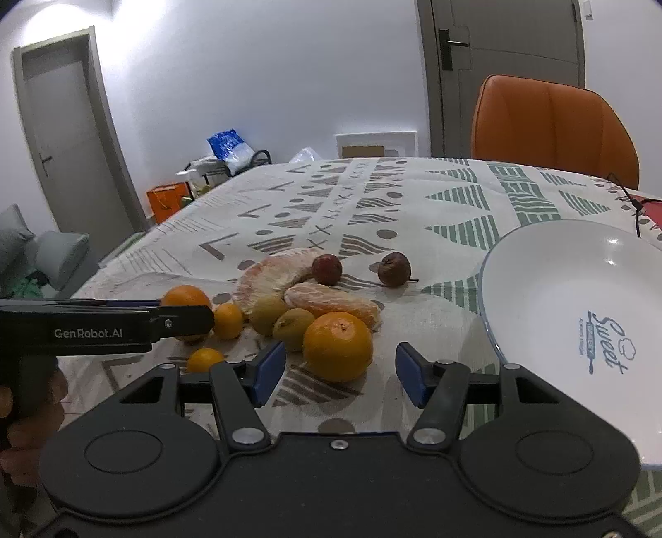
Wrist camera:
Along the camera's viewing axis, pixel (x=449, y=201) is 327 mm out.
Between pixel (x=253, y=311) and pixel (x=330, y=214), the lens is nearest to pixel (x=253, y=311).
The distance from the camera to pixel (x=558, y=210) is 283 mm.
From the viewpoint of this photo, pixel (x=202, y=44) is 1489 mm away.
